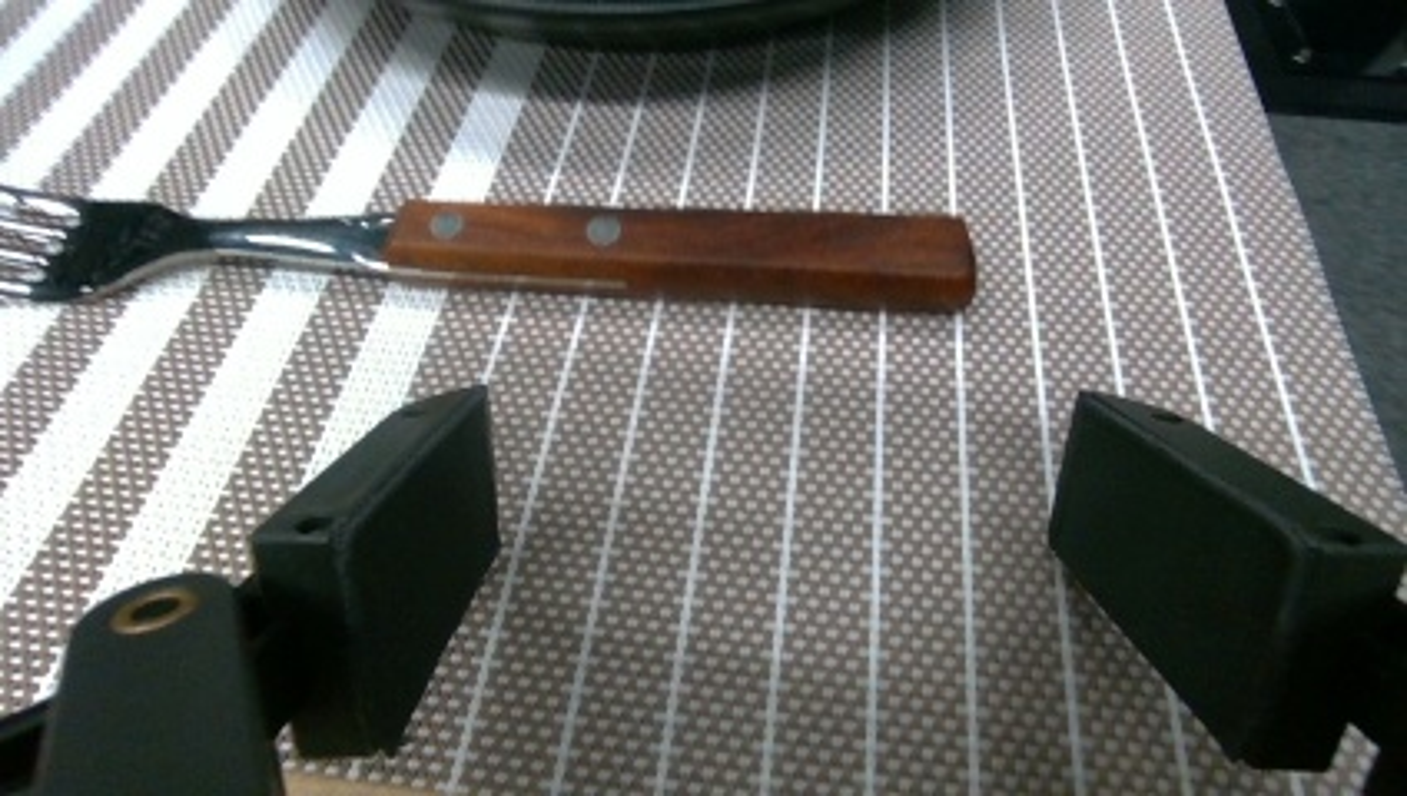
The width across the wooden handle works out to 1.5 centimetres.
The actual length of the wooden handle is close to 9.9 centimetres.
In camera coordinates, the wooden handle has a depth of 11.9 centimetres.
